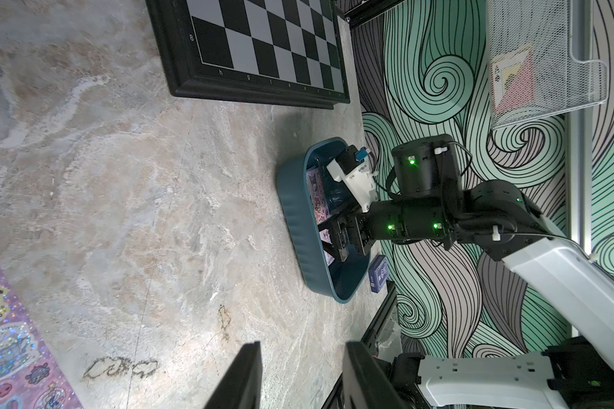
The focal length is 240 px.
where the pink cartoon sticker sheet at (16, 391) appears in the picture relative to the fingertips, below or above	below
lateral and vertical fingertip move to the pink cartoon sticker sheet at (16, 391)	left by 20 cm, down by 9 cm
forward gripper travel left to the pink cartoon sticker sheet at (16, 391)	3 cm
